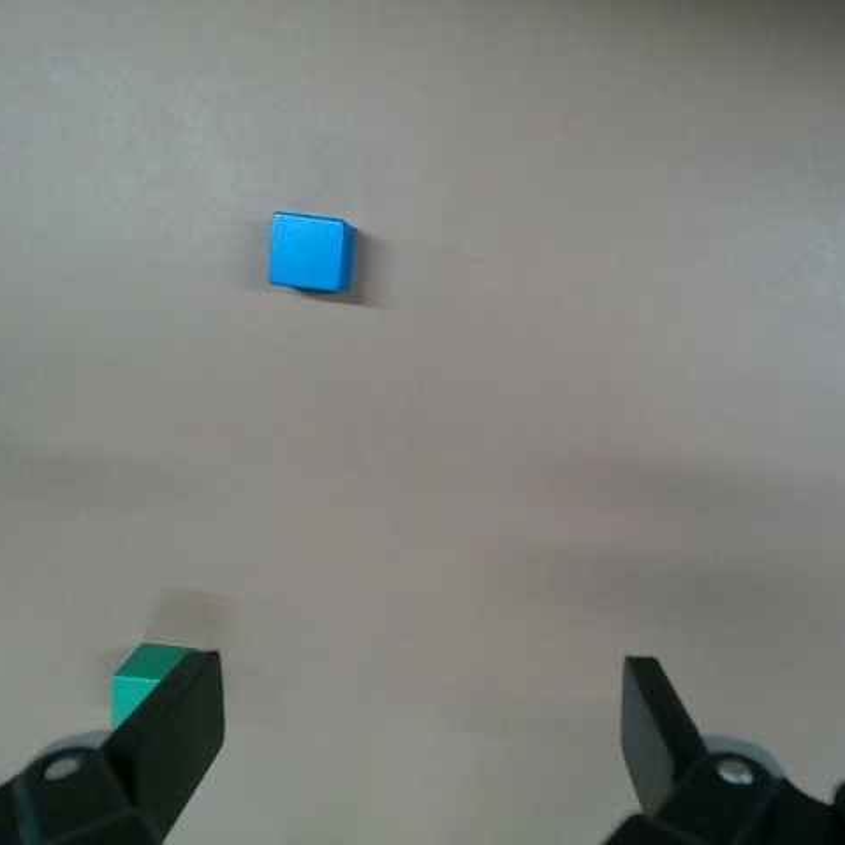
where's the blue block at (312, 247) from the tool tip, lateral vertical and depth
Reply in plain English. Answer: Roughly 9.7 cm left, 14.5 cm up and 31.9 cm forward.
